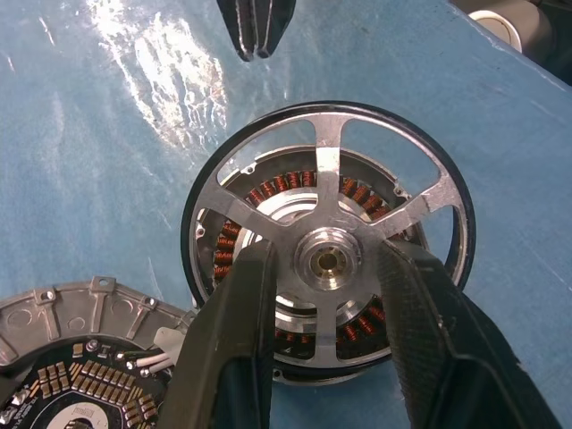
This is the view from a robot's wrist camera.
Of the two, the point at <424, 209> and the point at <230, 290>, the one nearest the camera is the point at <230, 290>.
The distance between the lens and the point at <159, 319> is 12.4 cm.
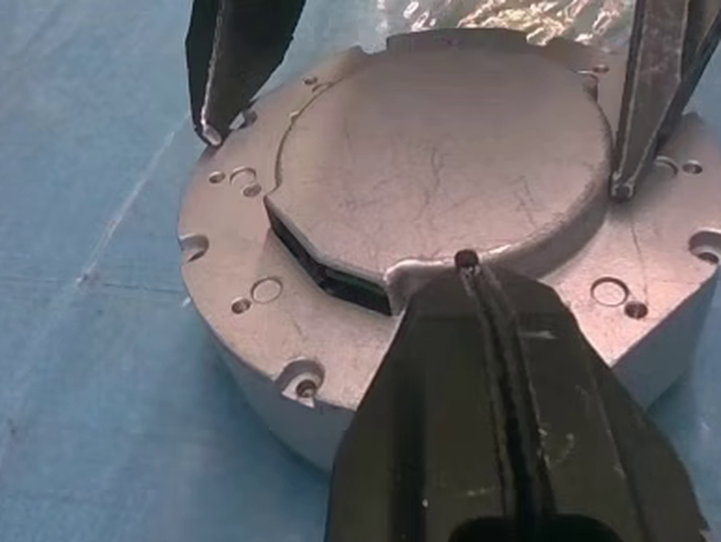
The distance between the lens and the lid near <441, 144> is 12.1 cm.
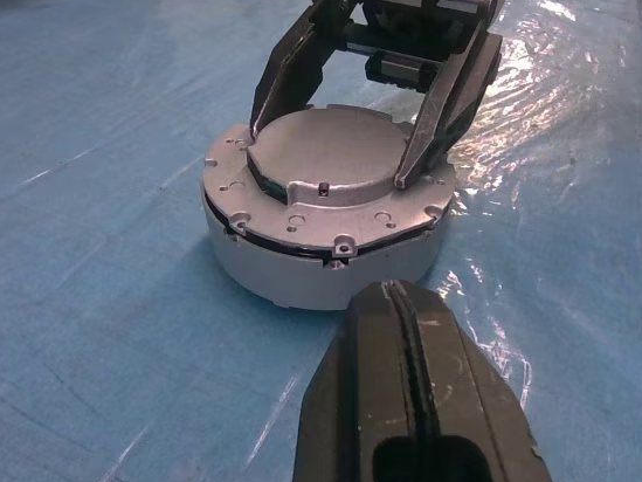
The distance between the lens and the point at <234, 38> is 39.2 cm.
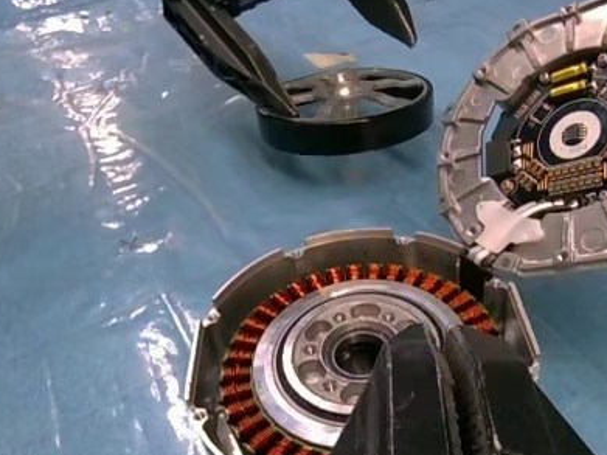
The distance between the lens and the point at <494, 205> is 18.3 cm.
